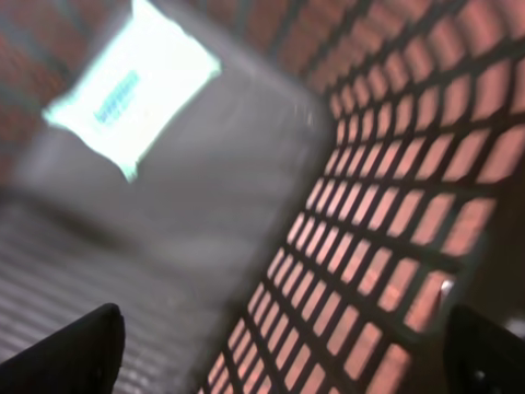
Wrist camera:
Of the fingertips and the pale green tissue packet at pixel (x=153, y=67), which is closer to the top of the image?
The pale green tissue packet at pixel (x=153, y=67) is closer to the top edge than the fingertips.
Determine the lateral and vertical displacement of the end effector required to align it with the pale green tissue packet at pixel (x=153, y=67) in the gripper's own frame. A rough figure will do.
It's 11 centimeters to the left and 4 centimeters up in the gripper's frame.
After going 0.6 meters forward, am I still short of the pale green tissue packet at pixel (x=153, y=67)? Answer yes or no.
No
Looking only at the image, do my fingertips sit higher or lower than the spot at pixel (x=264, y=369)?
The fingertips are higher in the image.
